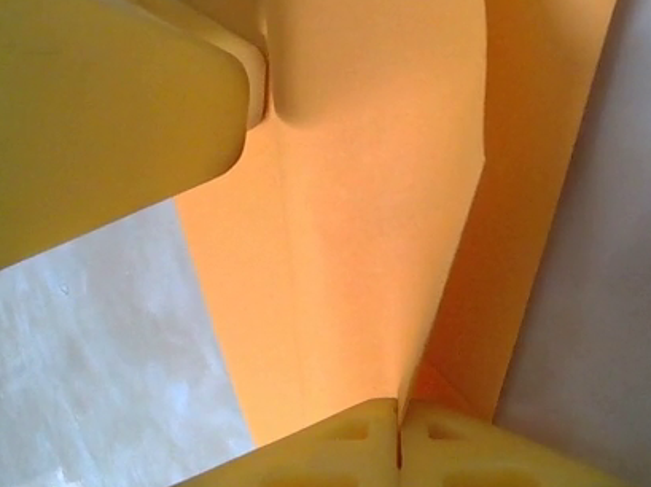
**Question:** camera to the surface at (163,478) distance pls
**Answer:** 18.1 centimeters

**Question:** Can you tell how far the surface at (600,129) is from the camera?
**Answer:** 7.1 centimeters

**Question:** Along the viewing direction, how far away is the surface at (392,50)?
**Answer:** 8.9 centimeters

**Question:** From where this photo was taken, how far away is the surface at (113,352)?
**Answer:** 19.1 centimeters

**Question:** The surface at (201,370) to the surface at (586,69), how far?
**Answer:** 11.4 centimeters

